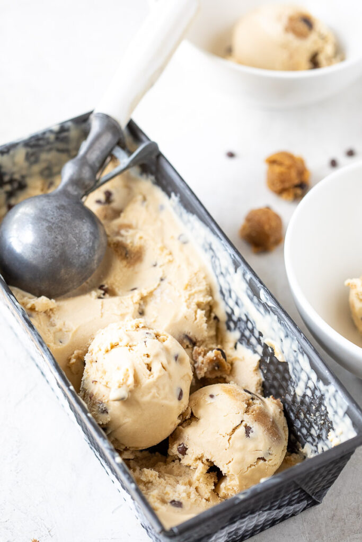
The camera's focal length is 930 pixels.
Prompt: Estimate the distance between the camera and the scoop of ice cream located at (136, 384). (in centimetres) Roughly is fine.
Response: 41 cm.

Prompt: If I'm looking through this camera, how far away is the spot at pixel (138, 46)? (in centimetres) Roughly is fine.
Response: Depth: 50 cm.

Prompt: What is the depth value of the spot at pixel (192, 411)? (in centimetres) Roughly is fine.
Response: 43 cm from the camera.

